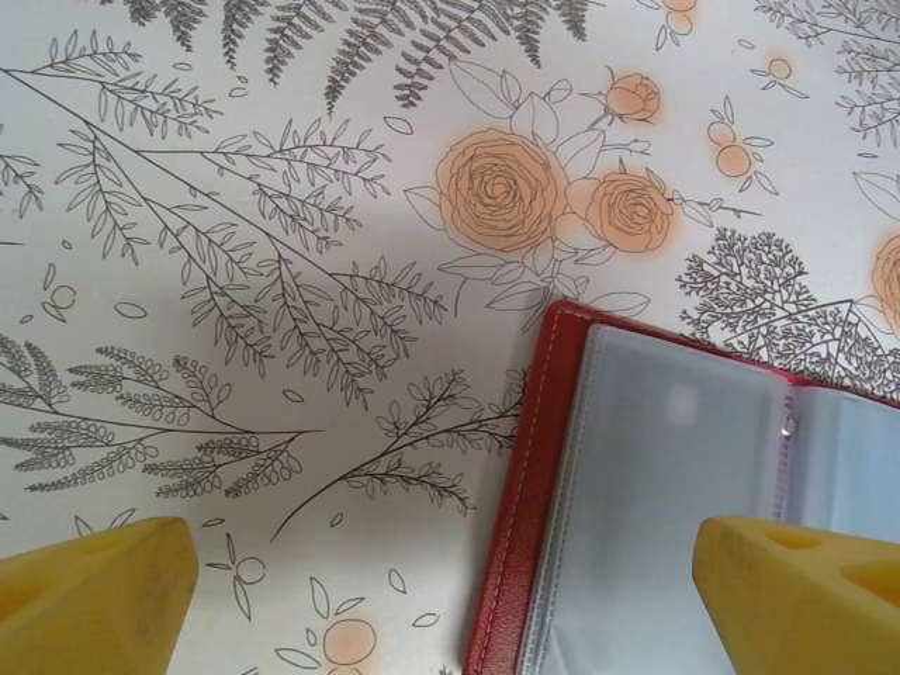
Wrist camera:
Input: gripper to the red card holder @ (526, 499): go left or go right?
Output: right
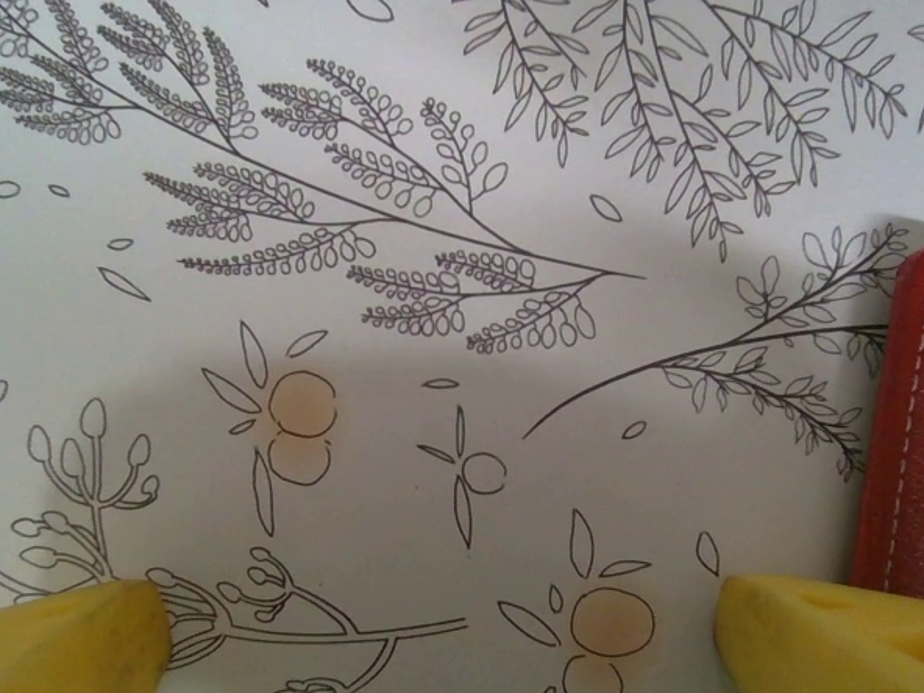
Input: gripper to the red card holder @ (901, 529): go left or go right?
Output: right
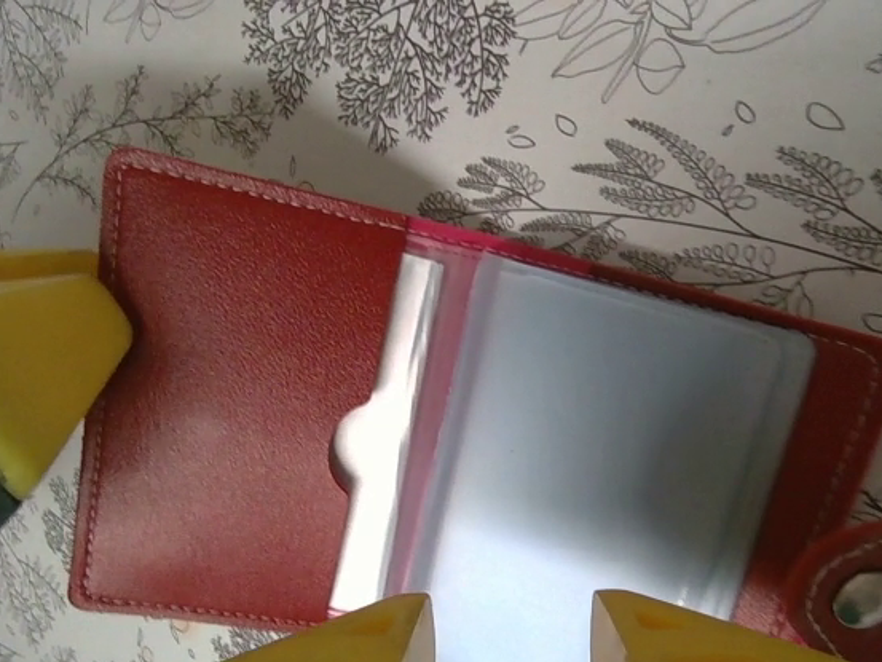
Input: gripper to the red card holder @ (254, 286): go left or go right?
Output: left
